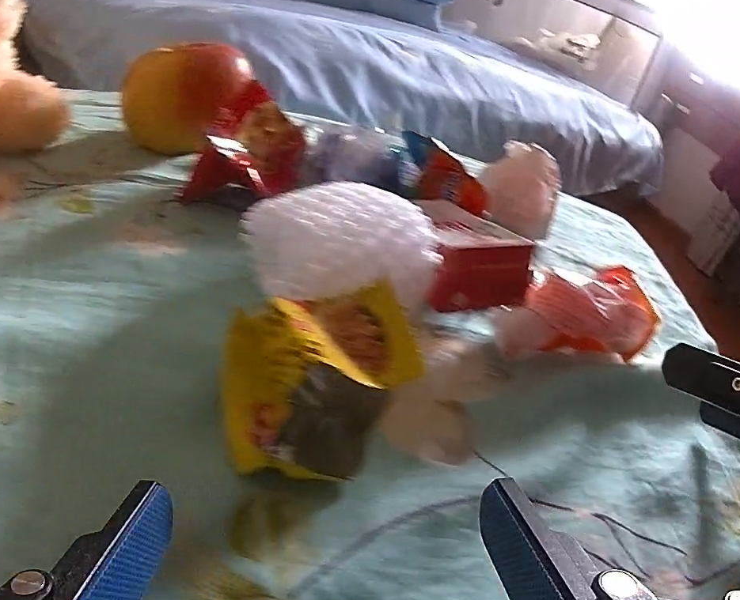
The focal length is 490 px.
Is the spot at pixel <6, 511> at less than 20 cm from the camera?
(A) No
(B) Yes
B
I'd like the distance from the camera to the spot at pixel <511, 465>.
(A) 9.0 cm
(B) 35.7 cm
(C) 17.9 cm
C
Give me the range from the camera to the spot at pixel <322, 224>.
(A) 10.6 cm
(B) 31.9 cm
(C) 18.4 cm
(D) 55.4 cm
C
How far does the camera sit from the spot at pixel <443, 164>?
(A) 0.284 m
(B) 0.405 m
A
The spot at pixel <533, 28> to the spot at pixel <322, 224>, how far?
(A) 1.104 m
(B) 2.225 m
B
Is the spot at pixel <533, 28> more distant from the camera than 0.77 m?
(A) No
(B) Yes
B
